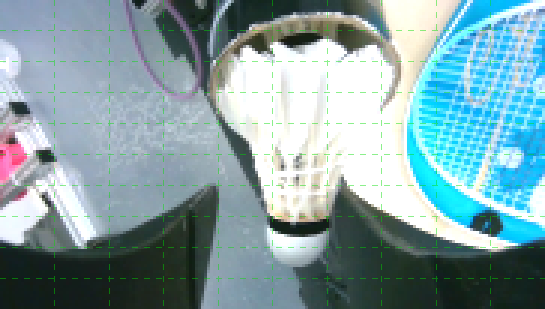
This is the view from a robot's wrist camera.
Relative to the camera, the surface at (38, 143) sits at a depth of 59.6 cm.
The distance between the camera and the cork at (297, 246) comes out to 11.5 cm.
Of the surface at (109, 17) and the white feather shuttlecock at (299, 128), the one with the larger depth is the surface at (109, 17).
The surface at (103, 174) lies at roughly 53.2 cm from the camera.
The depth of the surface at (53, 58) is 51.8 cm.
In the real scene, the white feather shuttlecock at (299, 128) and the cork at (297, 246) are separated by 5.1 cm, point to point.
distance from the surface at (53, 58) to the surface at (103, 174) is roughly 22.8 cm
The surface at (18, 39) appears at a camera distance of 54.6 cm.
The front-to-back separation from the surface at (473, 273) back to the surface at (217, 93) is 5.6 cm.
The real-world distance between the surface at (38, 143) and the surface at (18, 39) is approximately 20.1 cm.
